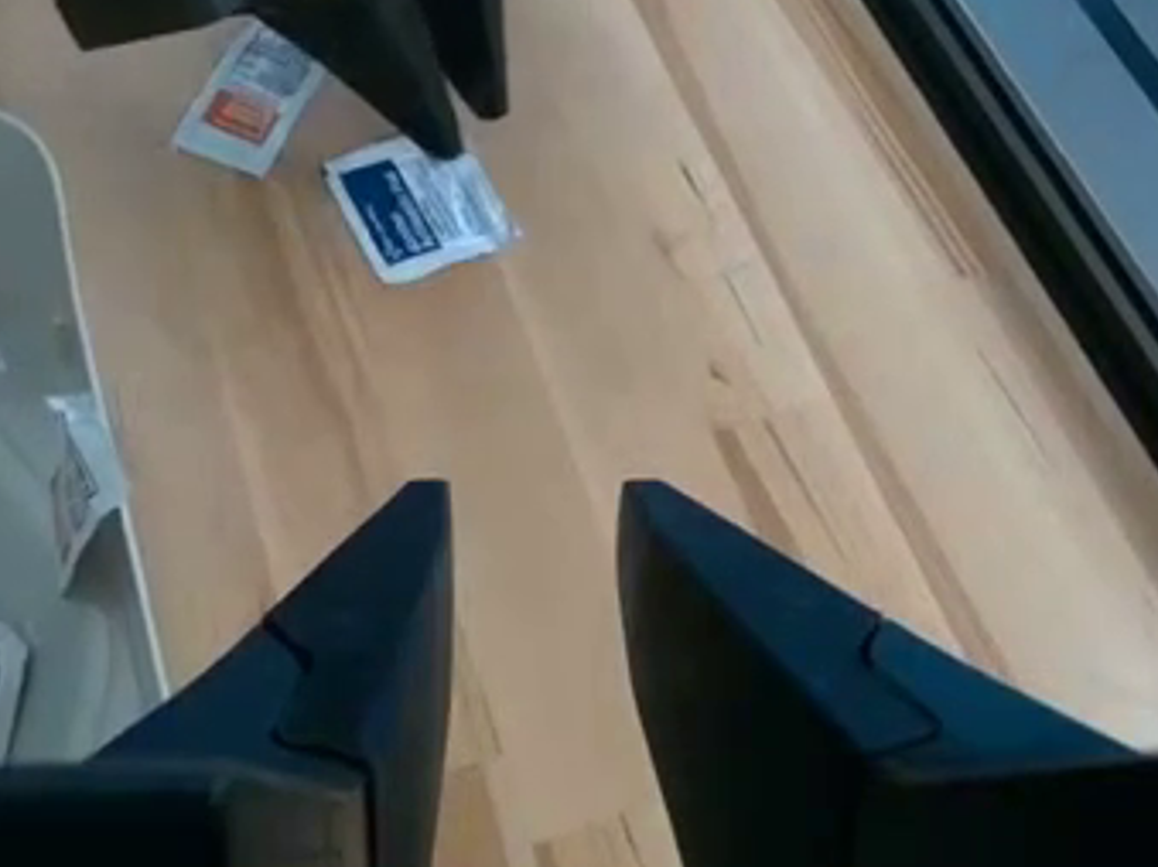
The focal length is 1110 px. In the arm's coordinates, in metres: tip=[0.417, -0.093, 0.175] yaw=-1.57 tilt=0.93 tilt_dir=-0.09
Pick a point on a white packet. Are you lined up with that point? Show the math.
White packet: at (418, 206)
Spot straight below the gripper: (395, 813)
Gap right in the picture ≈ 0.002 m
Gap up in the picture ≈ 0.178 m
Picture right, in the arm's axes = (cos(yaw), sin(yaw)) = (cos(-1.57), sin(-1.57)) = (0.001, -1.000)
Picture up, in the arm's axes = (-sin(yaw), cos(yaw)) = (1.000, 0.001)
Move = gap right · picture right + gap up · picture up = 0.002 · (0.001, -1.000) + 0.178 · (1.000, 0.001) = (0.178, -0.002) m
New position = tip + move = (0.417, -0.093) + (0.178, -0.002) = (0.595, -0.095) m
Length of the move = √(0.178² + (-0.002)²) = 0.178 m
Lined up (within 0.02 m)? 0.178 ≥ 0.02, so no
